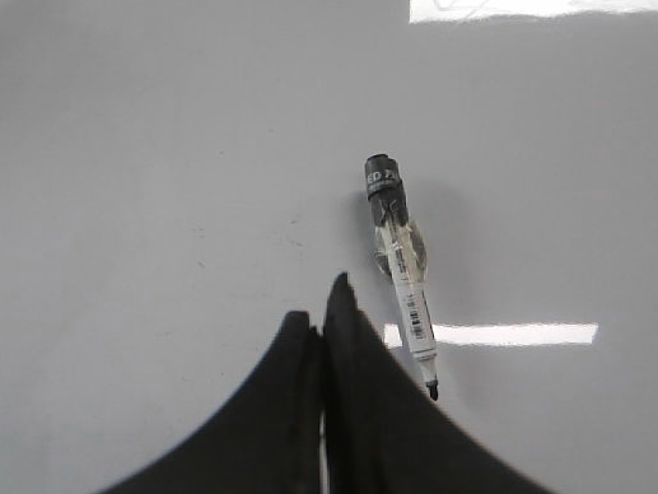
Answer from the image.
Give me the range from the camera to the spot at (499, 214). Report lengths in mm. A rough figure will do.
Approximately 375 millimetres.
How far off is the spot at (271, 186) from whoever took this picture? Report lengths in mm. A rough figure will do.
381 millimetres.
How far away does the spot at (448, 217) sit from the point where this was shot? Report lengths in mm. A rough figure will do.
It's roughly 376 millimetres from the lens.
